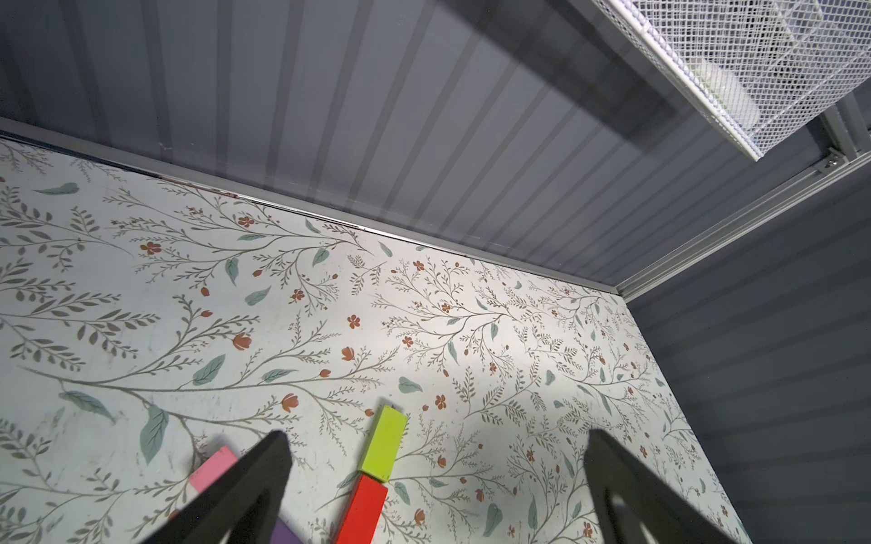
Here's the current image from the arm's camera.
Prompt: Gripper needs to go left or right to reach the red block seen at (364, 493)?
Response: Left

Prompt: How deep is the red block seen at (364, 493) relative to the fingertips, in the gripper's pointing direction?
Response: 97 mm

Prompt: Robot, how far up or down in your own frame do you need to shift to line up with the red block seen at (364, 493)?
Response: 202 mm down

